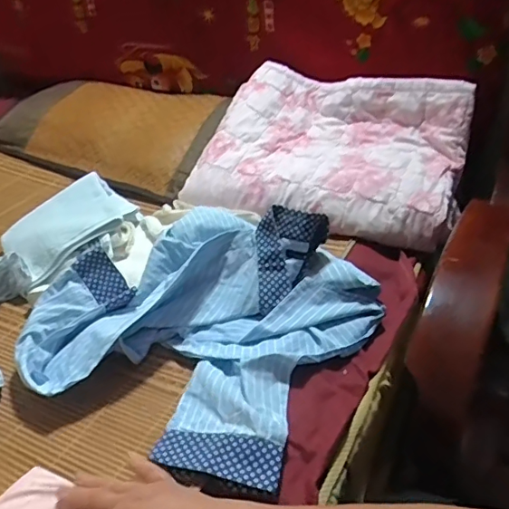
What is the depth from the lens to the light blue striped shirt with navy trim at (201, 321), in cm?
65.2
